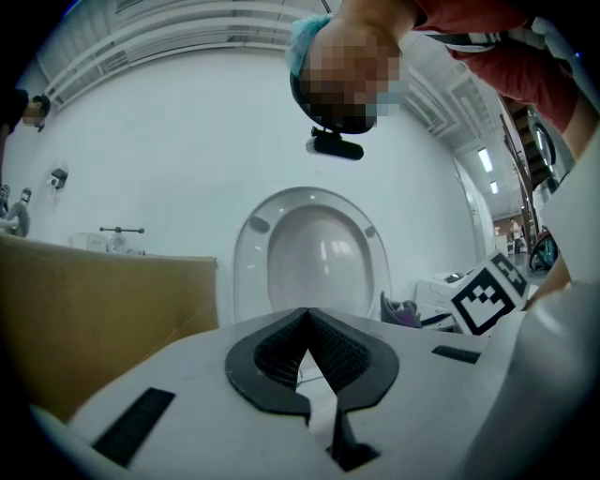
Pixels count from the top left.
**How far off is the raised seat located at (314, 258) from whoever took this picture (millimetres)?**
Approx. 307 millimetres

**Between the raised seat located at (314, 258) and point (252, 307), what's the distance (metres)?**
Approx. 0.160 metres

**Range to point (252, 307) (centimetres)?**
Approx. 22.6 centimetres

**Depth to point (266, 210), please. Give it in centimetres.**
Approx. 28.4 centimetres

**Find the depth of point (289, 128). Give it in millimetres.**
Approx. 616 millimetres

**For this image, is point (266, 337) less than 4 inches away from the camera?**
Yes

